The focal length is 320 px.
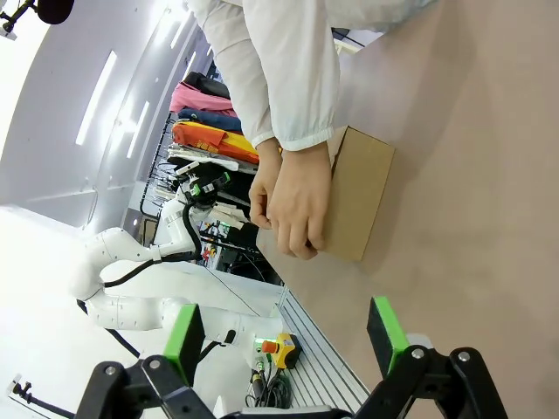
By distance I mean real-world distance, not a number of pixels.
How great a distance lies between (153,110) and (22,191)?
4.002m

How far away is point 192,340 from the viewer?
14.1 cm

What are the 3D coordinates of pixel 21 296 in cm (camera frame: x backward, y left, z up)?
(-144.5, 160.3, -49.3)

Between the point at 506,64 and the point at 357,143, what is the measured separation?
23.5cm

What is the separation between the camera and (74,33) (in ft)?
6.430

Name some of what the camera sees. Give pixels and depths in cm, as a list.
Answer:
- box [359, 194]: 44.5 cm

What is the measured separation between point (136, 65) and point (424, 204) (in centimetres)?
459.5

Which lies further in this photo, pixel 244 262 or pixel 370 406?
pixel 244 262

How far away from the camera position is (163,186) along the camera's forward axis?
2.177m

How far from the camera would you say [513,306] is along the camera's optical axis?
0.205 m

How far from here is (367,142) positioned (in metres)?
0.437

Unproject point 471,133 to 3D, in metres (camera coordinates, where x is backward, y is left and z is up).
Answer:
(-0.301, -0.214, 0.094)

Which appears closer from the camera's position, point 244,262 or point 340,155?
point 340,155

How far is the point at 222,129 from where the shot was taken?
200.1 cm

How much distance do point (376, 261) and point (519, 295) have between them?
23.2cm

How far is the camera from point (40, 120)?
2.005 metres

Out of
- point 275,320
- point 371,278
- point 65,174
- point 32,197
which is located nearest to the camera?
point 371,278

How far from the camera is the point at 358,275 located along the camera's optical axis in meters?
0.456
